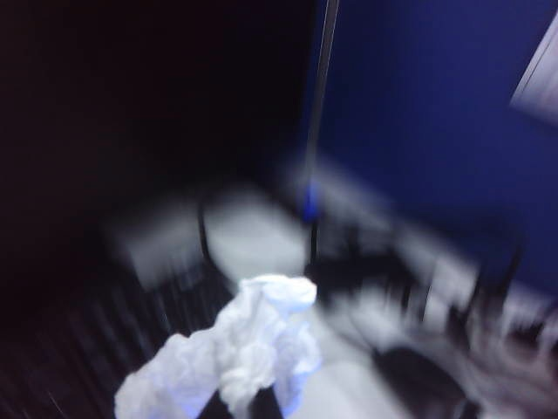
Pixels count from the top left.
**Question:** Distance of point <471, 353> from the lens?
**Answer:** 44.2 centimetres

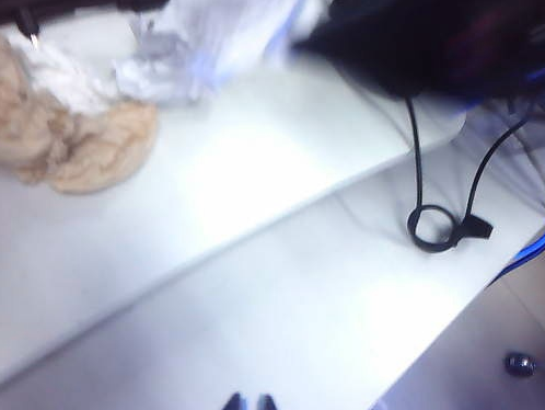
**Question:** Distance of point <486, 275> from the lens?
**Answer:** 42.9 centimetres

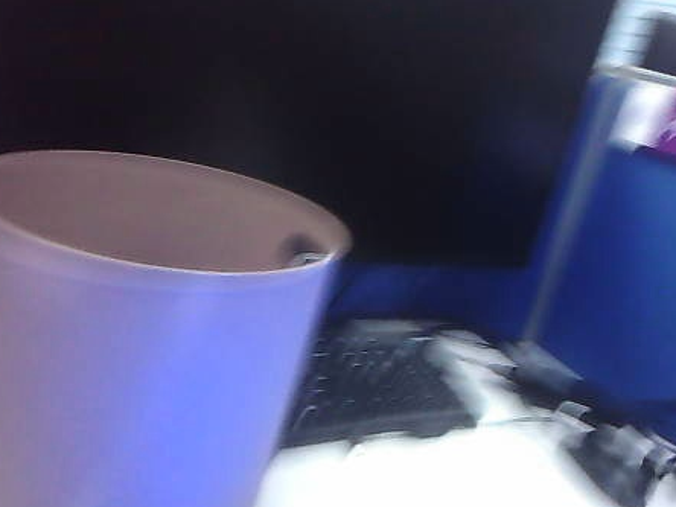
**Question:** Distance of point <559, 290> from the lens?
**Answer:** 110.1 centimetres

